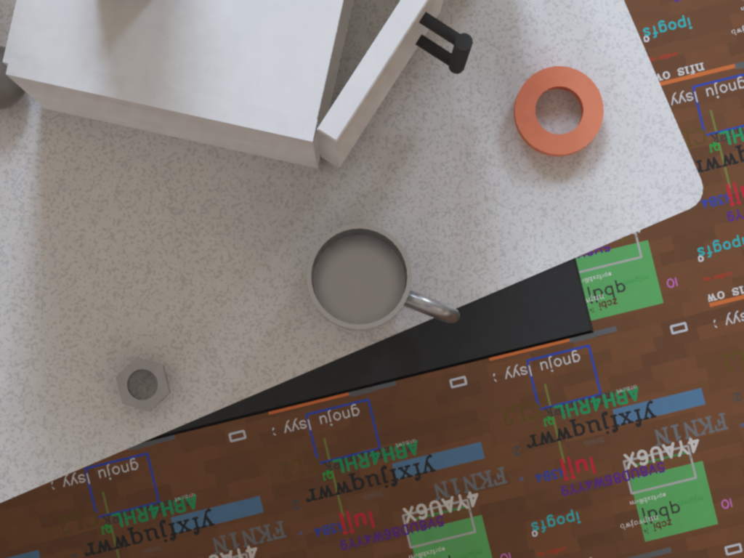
What's the grasp width for the roll of tape? In centimetres, please. Answer in a sentence.
That'd be about 6 centimeters.
What's the grasp width for the nut? In centimetres, please. Answer in a sentence.
That'd be about 4 centimeters.
In three-dimensional space, how far apart are the roll of tape near [571, 85] and the nut near [125, 383]? In centimetres, please. Tell me briefly.
Somewhere around 36 centimeters.
